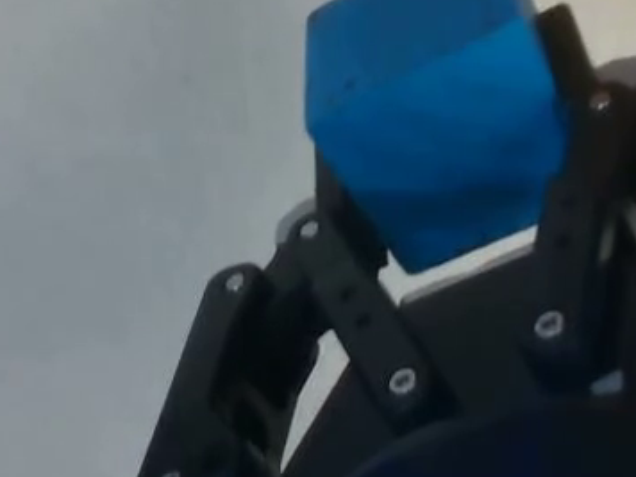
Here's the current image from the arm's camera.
Q: Which of point 511,133 or point 215,186 is the shorter distance from the camera?
A) point 511,133 B) point 215,186
A: A
Q: Where along the depth axis is point 47,263, counting from the camera?
A) 485 millimeters B) 726 millimeters
A: A
Q: Less than 770 millimeters from the camera: is that where point 181,58 is?
A) Yes B) No
A: A
